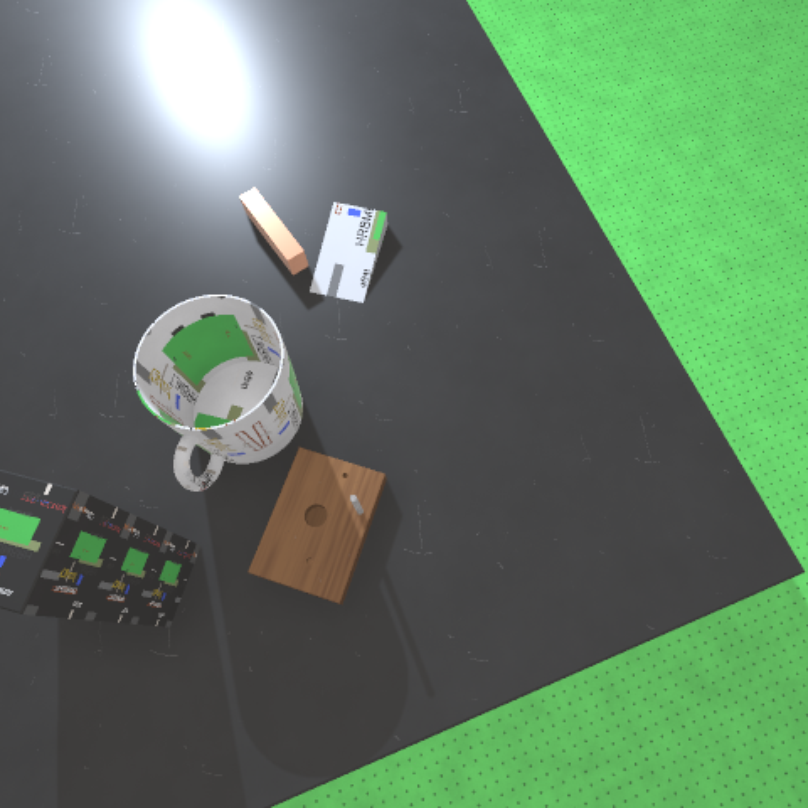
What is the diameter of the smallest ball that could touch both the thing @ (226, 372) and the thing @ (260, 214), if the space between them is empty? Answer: 8 centimeters.
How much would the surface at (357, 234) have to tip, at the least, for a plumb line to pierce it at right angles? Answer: 12°.
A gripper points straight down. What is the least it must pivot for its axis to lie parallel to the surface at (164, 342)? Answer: 2°.
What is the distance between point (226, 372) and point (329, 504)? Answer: 14 centimeters.
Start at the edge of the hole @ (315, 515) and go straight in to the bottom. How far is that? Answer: 1 centimeter.
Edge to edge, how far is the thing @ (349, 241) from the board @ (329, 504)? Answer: 14 centimeters.
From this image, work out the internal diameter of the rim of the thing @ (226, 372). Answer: 10 centimeters.
